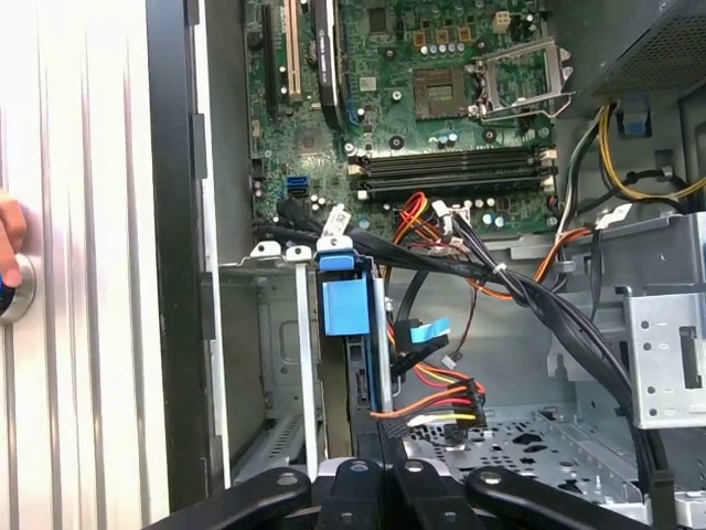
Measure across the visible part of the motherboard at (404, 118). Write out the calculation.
True size ≈ 24.4 cm
Edges: (250, 118), (551, 118)
Size in pixels = 551 − 250 = 301 px
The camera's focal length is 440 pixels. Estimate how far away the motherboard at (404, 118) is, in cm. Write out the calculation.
Distance = focal length × true size / size in pixels = 440 × 24.4 / 301 = 35.7 cm
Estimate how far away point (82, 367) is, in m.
0.384
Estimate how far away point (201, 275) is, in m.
0.204
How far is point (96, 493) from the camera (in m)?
0.379
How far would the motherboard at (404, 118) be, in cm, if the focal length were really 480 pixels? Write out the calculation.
Distance = focal length × true size / size in pixels = 480 × 24.4 / 301 = 38.9 cm
